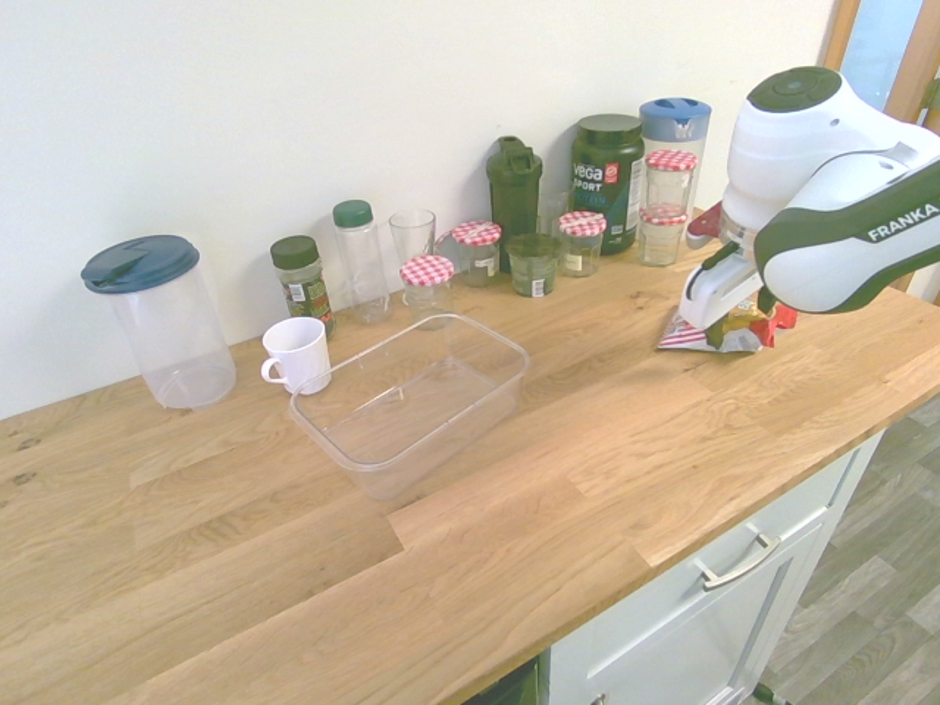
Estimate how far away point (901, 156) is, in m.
0.450
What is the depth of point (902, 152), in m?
0.452
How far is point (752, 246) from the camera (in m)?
0.583
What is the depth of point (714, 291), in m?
0.608
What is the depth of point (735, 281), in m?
0.619
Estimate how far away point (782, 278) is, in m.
0.466
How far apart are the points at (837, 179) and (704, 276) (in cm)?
16.6
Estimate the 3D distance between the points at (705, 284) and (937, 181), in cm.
25.7
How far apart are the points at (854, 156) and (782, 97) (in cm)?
7.5
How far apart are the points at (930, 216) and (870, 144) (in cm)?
12.3
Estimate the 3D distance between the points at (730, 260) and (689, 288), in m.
0.055
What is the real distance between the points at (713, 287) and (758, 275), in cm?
7.8
